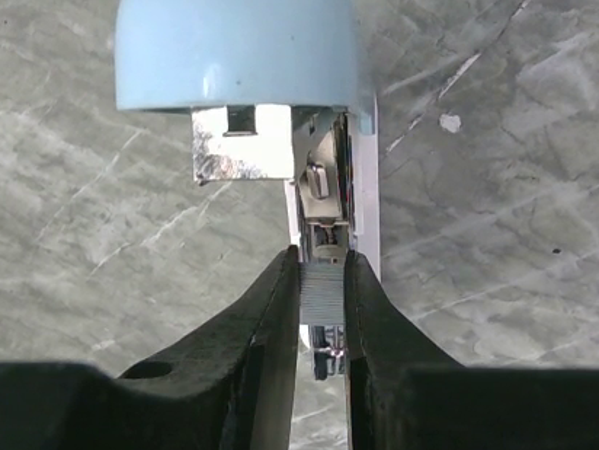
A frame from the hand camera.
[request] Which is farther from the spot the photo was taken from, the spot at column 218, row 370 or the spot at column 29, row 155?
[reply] The spot at column 29, row 155
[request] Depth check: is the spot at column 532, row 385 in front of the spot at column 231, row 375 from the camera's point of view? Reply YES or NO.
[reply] YES
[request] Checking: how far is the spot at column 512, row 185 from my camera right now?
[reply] Around 7.1 in
